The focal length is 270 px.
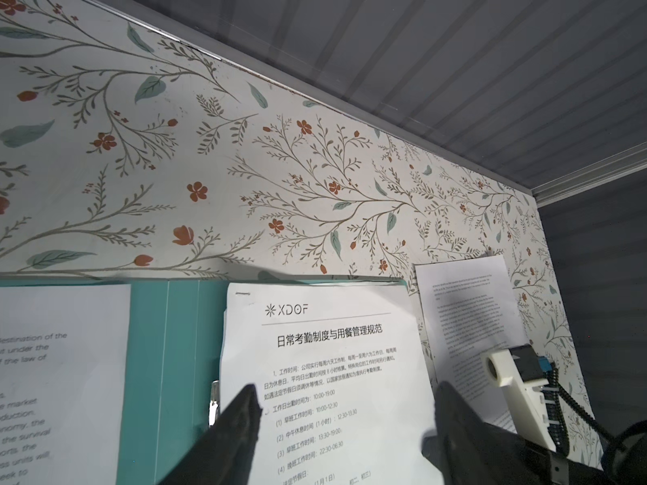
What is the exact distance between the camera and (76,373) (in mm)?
185

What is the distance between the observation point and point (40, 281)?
0.190 metres

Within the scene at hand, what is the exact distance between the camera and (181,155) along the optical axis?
0.253 meters

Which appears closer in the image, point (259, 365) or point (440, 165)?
point (259, 365)

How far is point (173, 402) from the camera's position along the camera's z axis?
20.3 centimetres

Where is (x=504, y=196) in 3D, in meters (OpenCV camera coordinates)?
(0.380, -0.090, 0.540)

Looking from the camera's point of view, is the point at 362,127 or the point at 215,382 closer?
the point at 215,382

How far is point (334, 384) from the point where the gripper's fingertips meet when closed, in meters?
0.182

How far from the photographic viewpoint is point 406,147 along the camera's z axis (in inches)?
16.47

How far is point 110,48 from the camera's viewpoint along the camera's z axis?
249 mm

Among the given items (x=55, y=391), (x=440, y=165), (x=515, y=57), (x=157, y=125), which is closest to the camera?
(x=55, y=391)

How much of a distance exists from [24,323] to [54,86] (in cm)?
16.2

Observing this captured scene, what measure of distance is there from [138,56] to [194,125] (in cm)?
6.9

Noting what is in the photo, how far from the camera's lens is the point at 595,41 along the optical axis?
314 mm

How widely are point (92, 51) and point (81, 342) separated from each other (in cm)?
21.6

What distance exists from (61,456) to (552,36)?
57.6 cm

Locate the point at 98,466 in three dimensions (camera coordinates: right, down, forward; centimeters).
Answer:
(-13.6, 12.8, 17.8)

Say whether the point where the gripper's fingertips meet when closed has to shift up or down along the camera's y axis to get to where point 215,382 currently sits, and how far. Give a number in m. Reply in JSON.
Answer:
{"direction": "down", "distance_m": 0.050}

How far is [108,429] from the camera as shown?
0.606ft

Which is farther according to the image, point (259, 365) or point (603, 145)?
point (603, 145)

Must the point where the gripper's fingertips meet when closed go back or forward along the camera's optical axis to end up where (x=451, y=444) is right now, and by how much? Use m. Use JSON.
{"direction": "back", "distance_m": 0.017}

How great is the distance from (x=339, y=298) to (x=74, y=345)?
0.202 m

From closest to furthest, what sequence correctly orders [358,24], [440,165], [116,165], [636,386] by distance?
1. [116,165]
2. [358,24]
3. [440,165]
4. [636,386]

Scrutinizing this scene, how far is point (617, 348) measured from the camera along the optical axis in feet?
1.688

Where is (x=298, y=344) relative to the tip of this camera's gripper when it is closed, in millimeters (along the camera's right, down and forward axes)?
(-29, 37, 160)

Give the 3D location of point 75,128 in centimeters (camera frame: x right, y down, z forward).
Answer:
(-18.4, -8.0, 22.2)

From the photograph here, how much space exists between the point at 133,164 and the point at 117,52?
9.8cm
